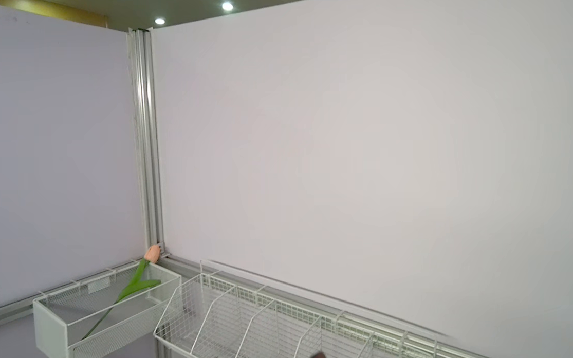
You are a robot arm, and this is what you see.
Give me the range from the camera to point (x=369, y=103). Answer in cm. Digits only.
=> 58.4
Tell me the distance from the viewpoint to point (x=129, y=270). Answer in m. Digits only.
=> 0.914
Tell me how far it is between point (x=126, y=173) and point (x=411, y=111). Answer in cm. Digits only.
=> 71.9
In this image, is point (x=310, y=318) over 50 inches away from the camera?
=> No
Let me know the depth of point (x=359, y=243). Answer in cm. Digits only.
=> 62.2
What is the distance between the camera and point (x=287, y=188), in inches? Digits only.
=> 27.7
